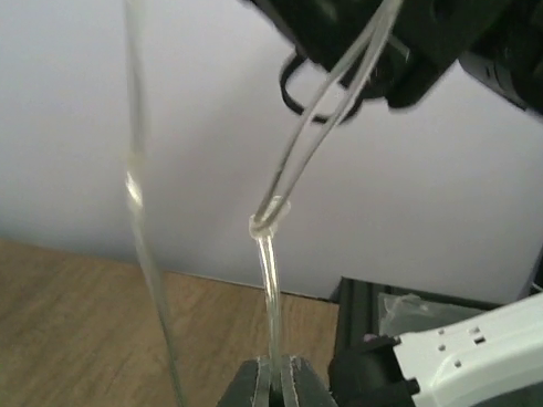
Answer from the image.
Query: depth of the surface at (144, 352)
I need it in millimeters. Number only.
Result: 537
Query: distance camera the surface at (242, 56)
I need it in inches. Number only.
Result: 22.8
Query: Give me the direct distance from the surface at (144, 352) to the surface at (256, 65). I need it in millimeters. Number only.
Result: 397
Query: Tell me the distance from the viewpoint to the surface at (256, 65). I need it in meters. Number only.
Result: 0.581
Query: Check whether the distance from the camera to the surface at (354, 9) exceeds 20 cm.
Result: no
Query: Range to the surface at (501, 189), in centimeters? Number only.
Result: 59.4
